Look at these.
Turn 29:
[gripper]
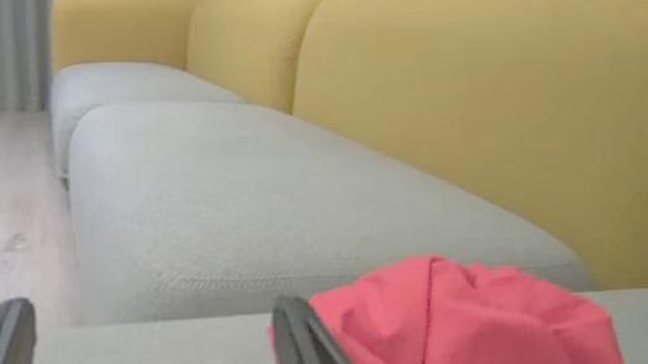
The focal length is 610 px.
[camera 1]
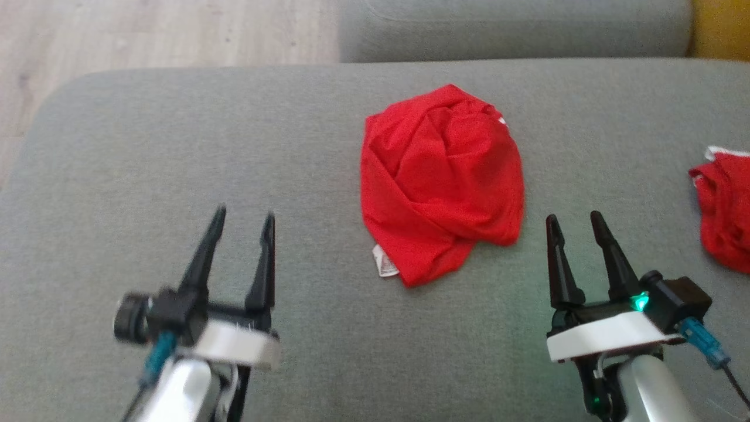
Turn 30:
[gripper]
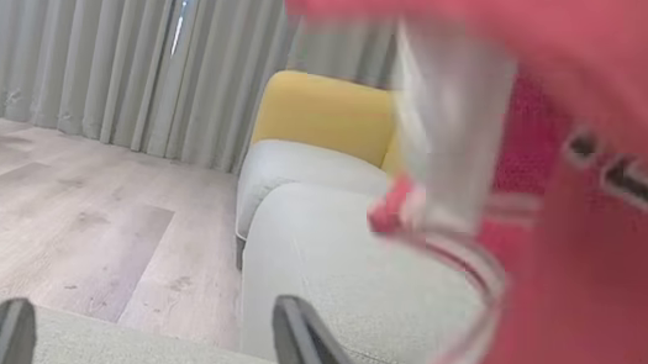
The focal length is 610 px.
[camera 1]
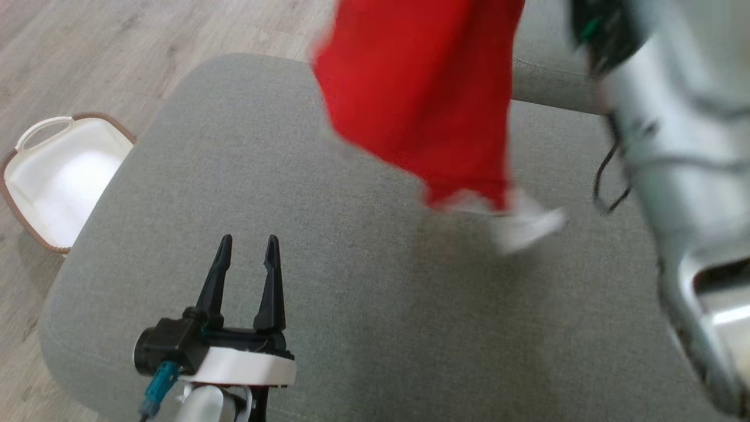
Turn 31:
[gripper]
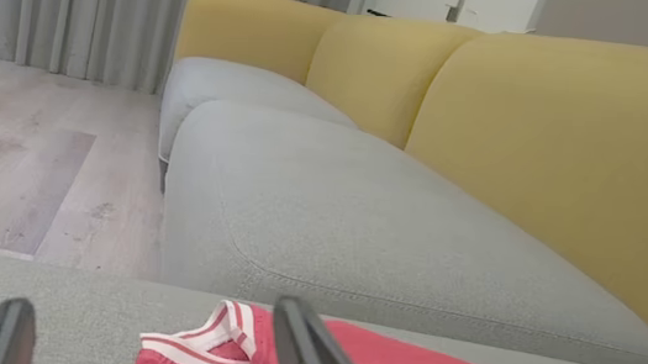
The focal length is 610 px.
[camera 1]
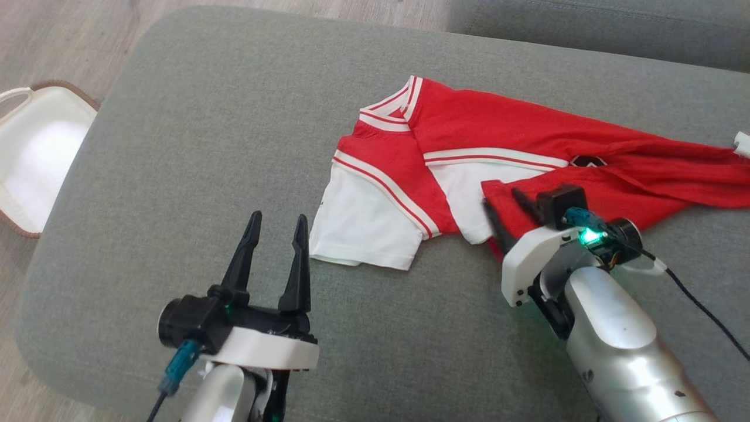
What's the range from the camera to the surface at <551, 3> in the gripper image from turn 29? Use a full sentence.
Measured from the camera, the surface at <551, 3> in the gripper image from turn 29 is 998 millimeters away.

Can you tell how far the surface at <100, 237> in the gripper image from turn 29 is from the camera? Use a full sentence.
The picture puts the surface at <100, 237> in the gripper image from turn 29 at a depth of 766 millimeters.

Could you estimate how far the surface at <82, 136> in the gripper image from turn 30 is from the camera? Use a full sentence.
The camera is separated from the surface at <82, 136> in the gripper image from turn 30 by 3549 millimeters.

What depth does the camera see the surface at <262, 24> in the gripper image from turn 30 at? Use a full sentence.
The surface at <262, 24> in the gripper image from turn 30 lies at roughly 3634 millimeters from the camera.

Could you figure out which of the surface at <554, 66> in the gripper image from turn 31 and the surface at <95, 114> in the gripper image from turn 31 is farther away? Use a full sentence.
Of the surface at <554, 66> in the gripper image from turn 31 and the surface at <95, 114> in the gripper image from turn 31, the camera is farther from the surface at <95, 114> in the gripper image from turn 31.

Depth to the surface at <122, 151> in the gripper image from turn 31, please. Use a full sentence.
The z-distance from the camera to the surface at <122, 151> in the gripper image from turn 31 is 2148 millimeters.

